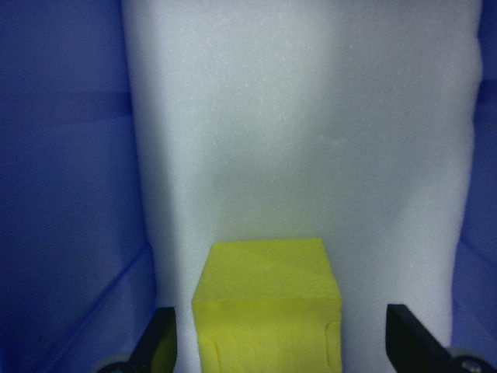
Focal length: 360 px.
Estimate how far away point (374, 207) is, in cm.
18.7
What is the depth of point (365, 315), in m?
0.200
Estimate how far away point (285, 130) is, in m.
0.179
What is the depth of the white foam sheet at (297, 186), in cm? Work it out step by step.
Physical span: about 16.7 cm
Endpoints: (142, 186), (467, 186)
Span in the image = 467 - 142 = 325 px
Depth = focal length * physical span / span in the image = 360 * 16.7 / 325 = 18.5 cm
